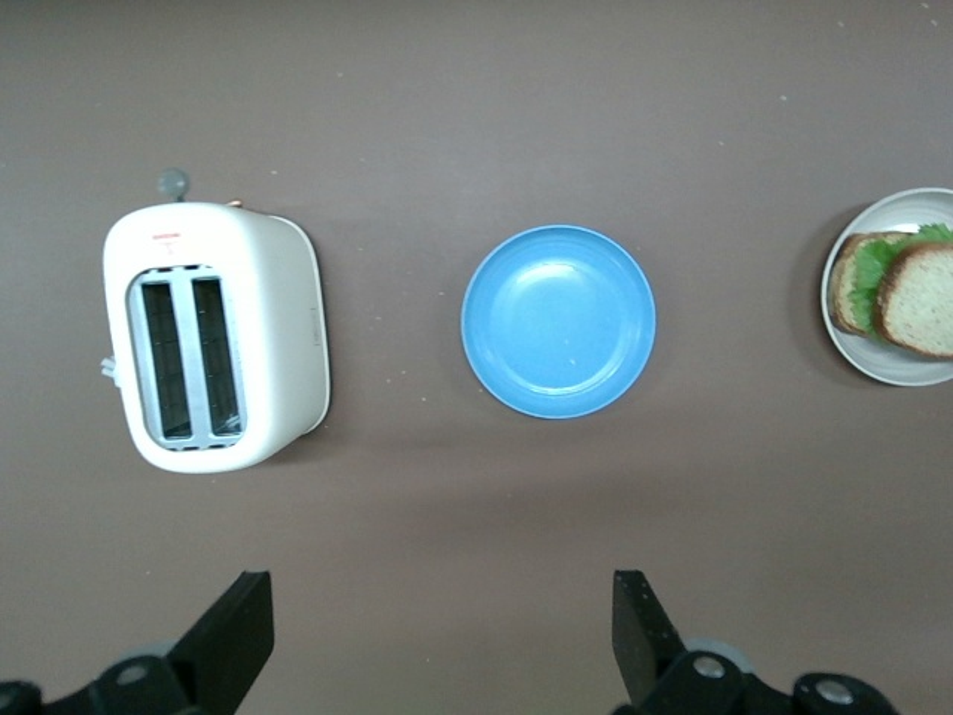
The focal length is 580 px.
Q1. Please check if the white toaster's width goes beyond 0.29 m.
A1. nope

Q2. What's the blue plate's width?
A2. about 0.198 m

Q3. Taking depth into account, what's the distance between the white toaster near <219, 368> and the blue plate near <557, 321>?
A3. about 0.330 m

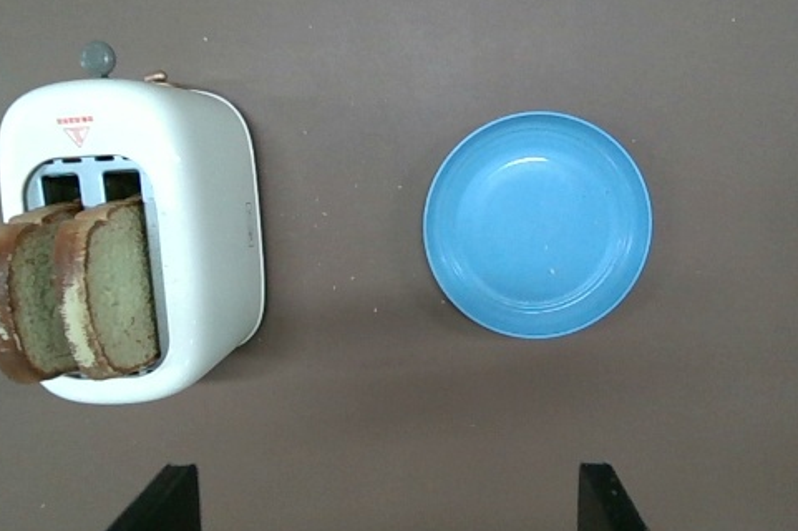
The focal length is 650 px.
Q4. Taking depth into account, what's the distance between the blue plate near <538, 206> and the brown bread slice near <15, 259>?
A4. about 0.395 m

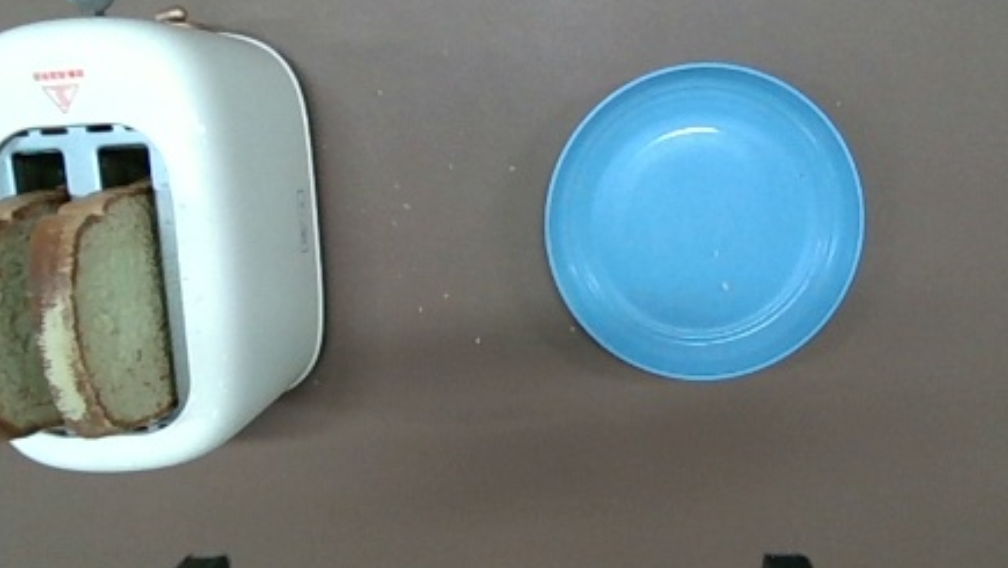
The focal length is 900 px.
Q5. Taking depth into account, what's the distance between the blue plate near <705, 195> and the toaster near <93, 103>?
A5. about 0.350 m

